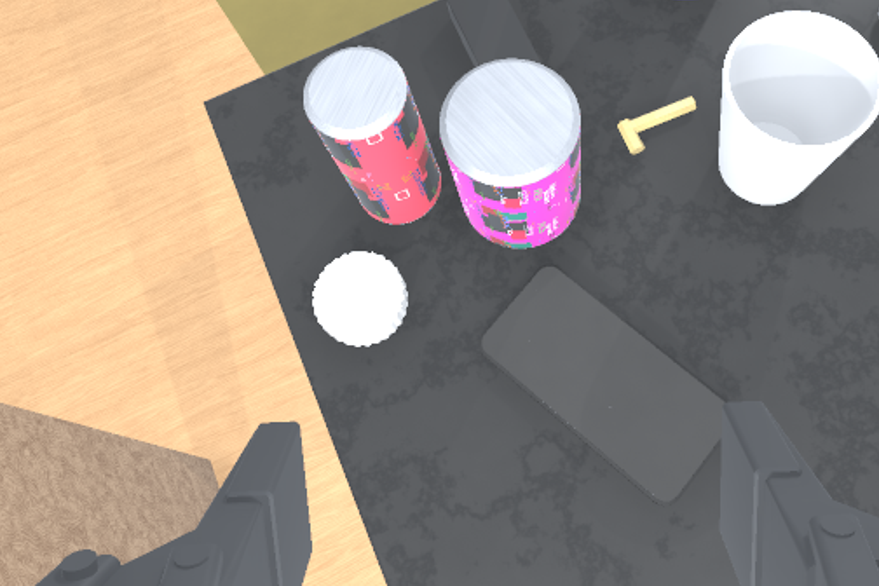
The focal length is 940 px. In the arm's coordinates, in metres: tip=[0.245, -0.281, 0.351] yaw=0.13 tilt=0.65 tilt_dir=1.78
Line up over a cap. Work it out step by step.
Cap: at (360, 299)
Going straight down, the gripper lands at: (559, 533)
Gap right in the picture ≈ -0.109 m
Gap up in the picture ≈ 0.133 m
Picture right, in the arm's axes = (cos(yaw), sin(yaw)) = (cos(0.13), sin(0.13)) = (0.992, 0.130)
Picture up, in the arm's axes = (-sin(yaw), cos(yaw)) = (-0.130, 0.992)
Move = gap right × picture right + gap up × picture up = -0.109 × (0.992, 0.130) + 0.133 × (-0.130, 0.992) = (-0.125, 0.118) m
Goal = tip + move = (0.245, -0.281) + (-0.125, 0.118) = (0.120, -0.163) m
Distance to move = √((-0.125)² + 0.118²) = 0.172 m
Lined up before the move (within 0.02 m)? 0.172 ≥ 0.02, so no
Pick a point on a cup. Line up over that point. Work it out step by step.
Cup: at (794, 102)
Going straight down, the gripper lands at: (559, 533)
Gap right in the picture ≈ 0.157 m
Gap up in the picture ≈ 0.234 m
Picture right, in the arm's axes = (cos(yaw), sin(yaw)) = (cos(0.13), sin(0.13)) = (0.992, 0.130)
Picture up, in the arm's axes = (-sin(yaw), cos(yaw)) = (-0.130, 0.992)
Move = gap right × picture right + gap up × picture up = 0.157 × (0.992, 0.130) + 0.234 × (-0.130, 0.992) = (0.125, 0.253) m
Goal = tip + move = (0.245, -0.281) + (0.125, 0.253) = (0.370, -0.028) m
Distance to move = √(0.125² + 0.253²) = 0.282 m
Lined up before the move (within 0.02 m)? 0.282 ≥ 0.02, so no
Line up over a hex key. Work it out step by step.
Hex key: at (649, 121)
Going straight down, the gripper lands at: (559, 533)
Gap right in the picture ≈ 0.073 m
Gap up in the picture ≈ 0.239 m
Picture right, in the arm's axes = (cos(yaw), sin(yaw)) = (cos(0.13), sin(0.13)) = (0.992, 0.130)
Picture up, in the arm's axes = (-sin(yaw), cos(yaw)) = (-0.130, 0.992)
Move = gap right × picture right + gap up × picture up = 0.073 × (0.992, 0.130) + 0.239 × (-0.130, 0.992) = (0.041, 0.247) m
Goal = tip + move = (0.245, -0.281) + (0.041, 0.247) = (0.286, -0.034) m
Distance to move = √(0.041² + 0.247²) = 0.250 m
Lined up before the move (within 0.02 m)? 0.250 ≥ 0.02, so no
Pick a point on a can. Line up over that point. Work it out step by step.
Can: at (515, 150)
Going straight down, the gripper lands at: (559, 533)
Gap right in the picture ≈ -0.009 m
Gap up in the picture ≈ 0.179 m
Picture right, in the arm's axes = (cos(yaw), sin(yaw)) = (cos(0.13), sin(0.13)) = (0.992, 0.130)
Picture up, in the arm's axes = (-sin(yaw), cos(yaw)) = (-0.130, 0.992)
Move = gap right × picture right + gap up × picture up = -0.009 × (0.992, 0.130) + 0.179 × (-0.130, 0.992) = (-0.032, 0.176) m
Goal = tip + move = (0.245, -0.281) + (-0.032, 0.176) = (0.213, -0.105) m
Distance to move = √((-0.032)² + 0.176²) = 0.179 m
Lined up before the move (within 0.02 m)? 0.179 ≥ 0.02, so no
